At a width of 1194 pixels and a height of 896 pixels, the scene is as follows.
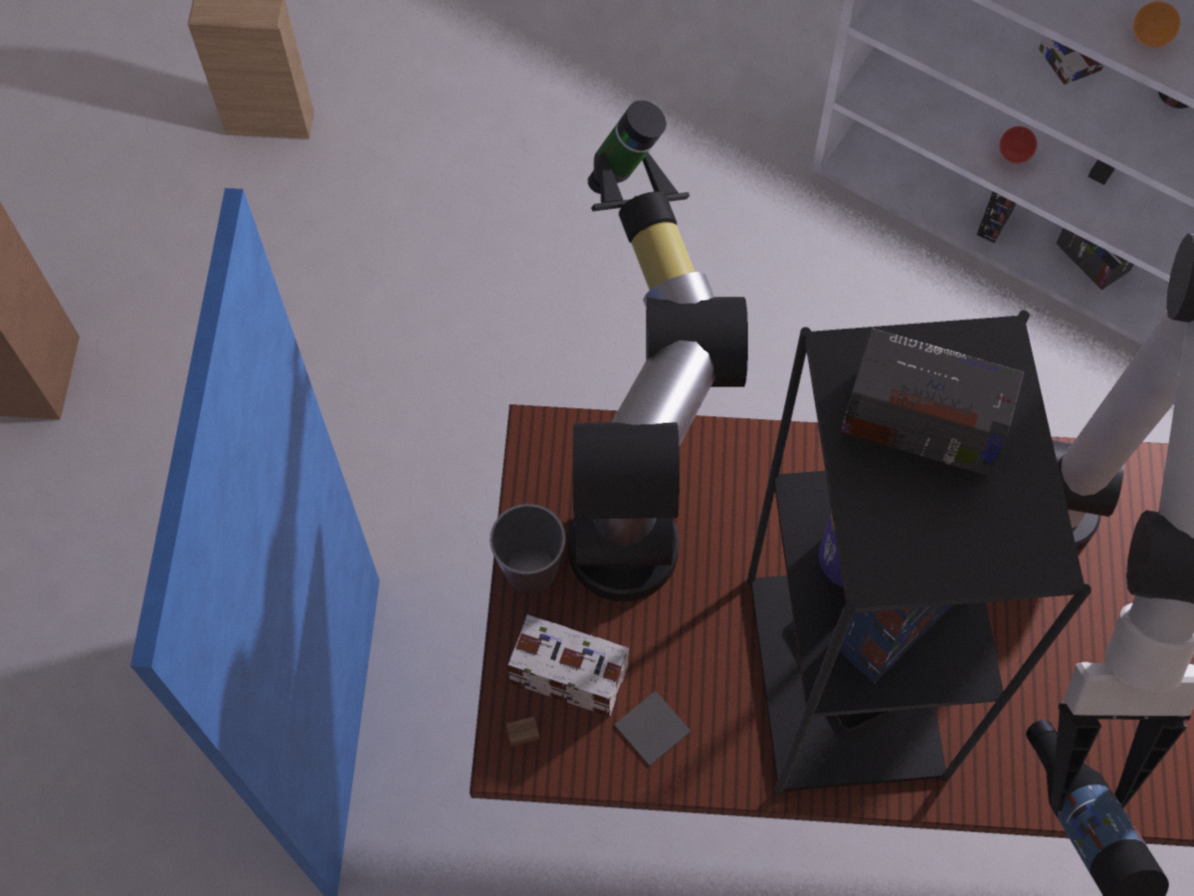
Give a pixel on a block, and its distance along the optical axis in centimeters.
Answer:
[522,731], 195.4 centimeters

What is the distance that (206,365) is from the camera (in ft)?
5.488

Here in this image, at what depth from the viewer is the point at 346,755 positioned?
2604 mm

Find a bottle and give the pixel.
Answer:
[629, 141]

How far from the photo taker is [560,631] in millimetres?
1949

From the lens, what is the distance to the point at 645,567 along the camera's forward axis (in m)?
2.022

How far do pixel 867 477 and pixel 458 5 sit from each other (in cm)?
220.3

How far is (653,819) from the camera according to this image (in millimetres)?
2646

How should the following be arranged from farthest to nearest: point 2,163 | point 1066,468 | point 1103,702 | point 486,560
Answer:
point 2,163 → point 486,560 → point 1066,468 → point 1103,702

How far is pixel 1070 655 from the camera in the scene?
6.586 ft

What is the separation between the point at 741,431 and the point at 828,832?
82.5 centimetres

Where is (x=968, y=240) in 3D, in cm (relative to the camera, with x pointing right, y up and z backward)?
(69.3, 38.7, -308.8)

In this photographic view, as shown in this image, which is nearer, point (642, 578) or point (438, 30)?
point (642, 578)

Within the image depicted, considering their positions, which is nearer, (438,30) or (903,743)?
(903,743)

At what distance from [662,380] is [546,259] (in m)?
1.299

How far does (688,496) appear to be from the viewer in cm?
210.1

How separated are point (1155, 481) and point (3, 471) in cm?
193.3

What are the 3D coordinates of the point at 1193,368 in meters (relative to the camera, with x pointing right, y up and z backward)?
(0.528, 0.070, -1.464)

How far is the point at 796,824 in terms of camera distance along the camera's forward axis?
8.665 ft
